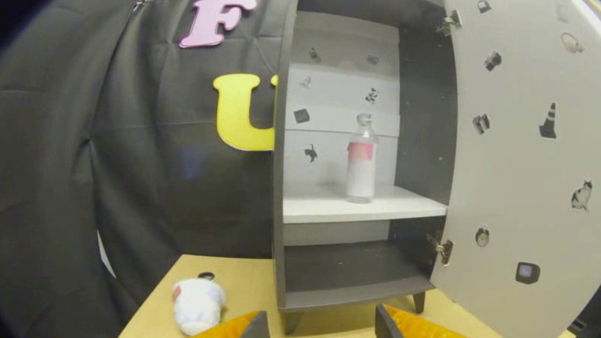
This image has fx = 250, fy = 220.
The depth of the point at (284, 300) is 40.8 cm.
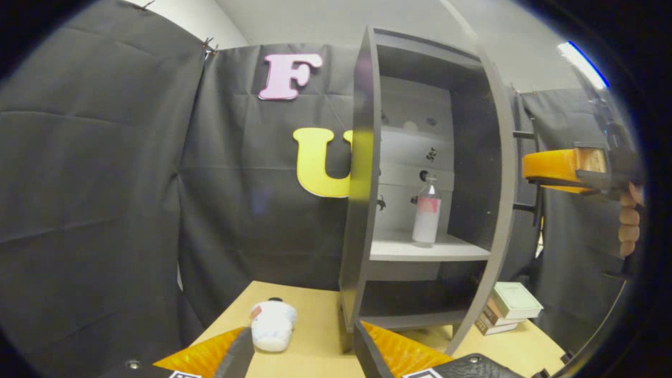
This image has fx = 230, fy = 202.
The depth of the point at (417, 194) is 78.9 cm.
